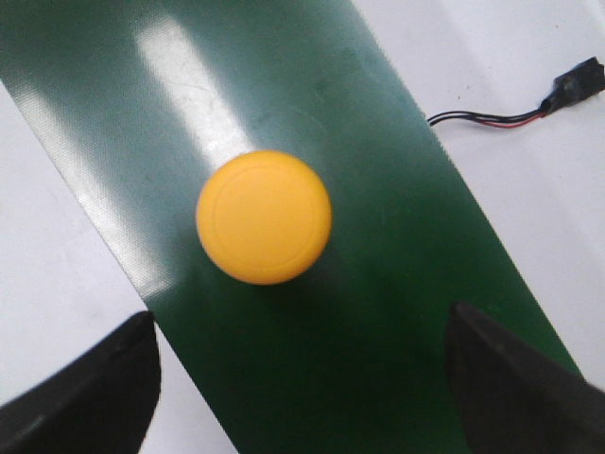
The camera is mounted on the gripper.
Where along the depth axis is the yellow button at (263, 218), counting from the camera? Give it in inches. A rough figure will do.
5 inches
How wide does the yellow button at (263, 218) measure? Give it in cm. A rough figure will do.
3 centimetres
